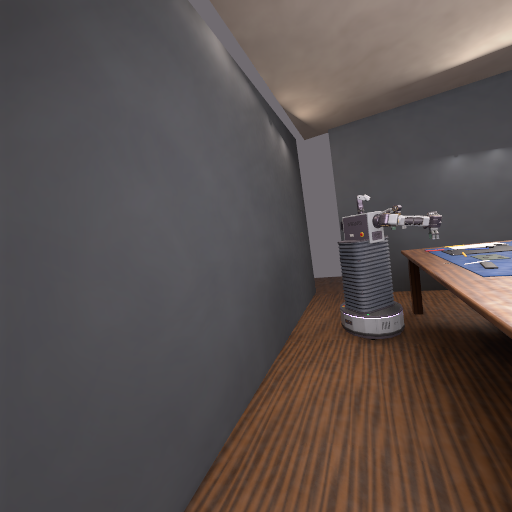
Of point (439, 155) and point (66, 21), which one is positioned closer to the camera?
point (66, 21)

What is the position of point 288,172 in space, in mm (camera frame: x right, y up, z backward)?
(462, 1188, -3228)

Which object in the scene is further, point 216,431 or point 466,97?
point 466,97

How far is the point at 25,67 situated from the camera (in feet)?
2.18

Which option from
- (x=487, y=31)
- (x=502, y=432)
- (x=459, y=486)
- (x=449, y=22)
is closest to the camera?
(x=459, y=486)

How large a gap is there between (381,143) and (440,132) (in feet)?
2.26

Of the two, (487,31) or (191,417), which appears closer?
(191,417)

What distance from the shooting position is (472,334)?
203.8 centimetres

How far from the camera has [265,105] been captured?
260.9 cm

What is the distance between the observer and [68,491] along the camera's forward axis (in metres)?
0.66

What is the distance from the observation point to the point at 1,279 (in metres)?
0.58

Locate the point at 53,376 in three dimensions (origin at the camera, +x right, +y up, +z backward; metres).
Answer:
(-0.581, -0.346, -0.651)

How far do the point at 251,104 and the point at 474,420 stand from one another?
2854mm

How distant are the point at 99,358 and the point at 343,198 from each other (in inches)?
143.84

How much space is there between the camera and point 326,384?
1683mm

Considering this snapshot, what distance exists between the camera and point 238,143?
188.0 cm

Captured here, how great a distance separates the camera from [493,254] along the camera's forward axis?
5.659ft

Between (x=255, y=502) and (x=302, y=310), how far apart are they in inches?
89.38

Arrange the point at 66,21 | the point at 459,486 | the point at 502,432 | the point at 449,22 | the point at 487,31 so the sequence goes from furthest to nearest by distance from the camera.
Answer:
the point at 487,31
the point at 449,22
the point at 502,432
the point at 459,486
the point at 66,21

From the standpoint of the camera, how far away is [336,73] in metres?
2.26

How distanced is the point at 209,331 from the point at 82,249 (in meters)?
0.77

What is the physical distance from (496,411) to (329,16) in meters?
2.74

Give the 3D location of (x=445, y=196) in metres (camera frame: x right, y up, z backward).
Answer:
(2.576, 0.809, -3.085)
